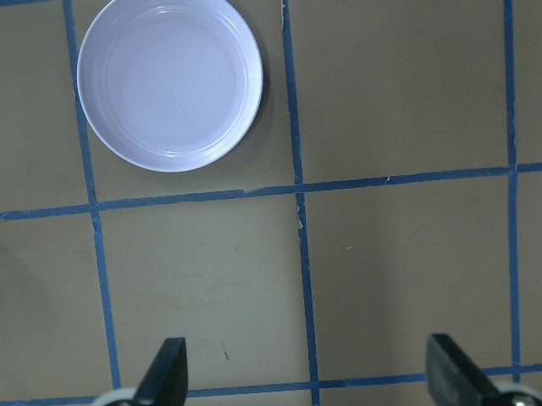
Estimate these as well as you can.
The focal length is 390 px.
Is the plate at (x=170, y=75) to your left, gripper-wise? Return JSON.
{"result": true}

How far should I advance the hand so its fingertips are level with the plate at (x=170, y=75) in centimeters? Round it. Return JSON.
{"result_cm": 30}

